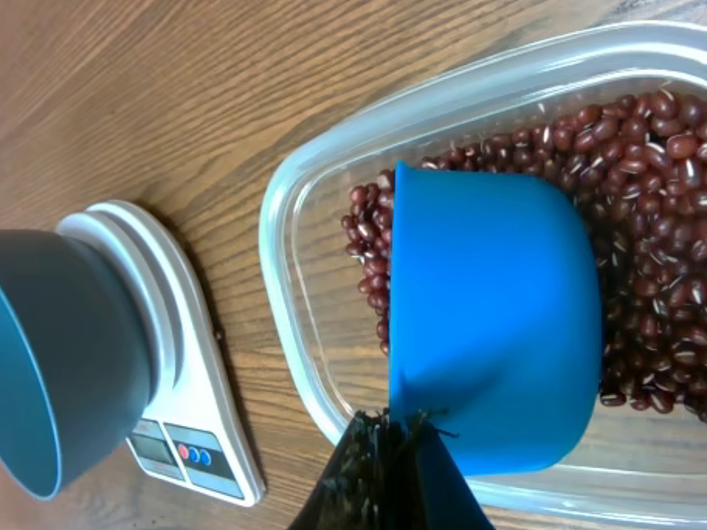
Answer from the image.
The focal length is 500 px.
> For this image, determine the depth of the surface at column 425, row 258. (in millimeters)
In camera coordinates, the surface at column 425, row 258 has a depth of 109 mm.
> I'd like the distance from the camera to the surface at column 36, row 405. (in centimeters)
The surface at column 36, row 405 appears at a camera distance of 38 cm.
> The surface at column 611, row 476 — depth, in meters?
The surface at column 611, row 476 lies at roughly 0.19 m from the camera.
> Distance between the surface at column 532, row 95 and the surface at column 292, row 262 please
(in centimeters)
The surface at column 532, row 95 and the surface at column 292, row 262 sit about 10 cm from each other.
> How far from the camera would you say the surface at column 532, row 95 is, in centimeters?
From the lens, the surface at column 532, row 95 is about 12 cm away.
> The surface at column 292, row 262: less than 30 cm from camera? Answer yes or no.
yes
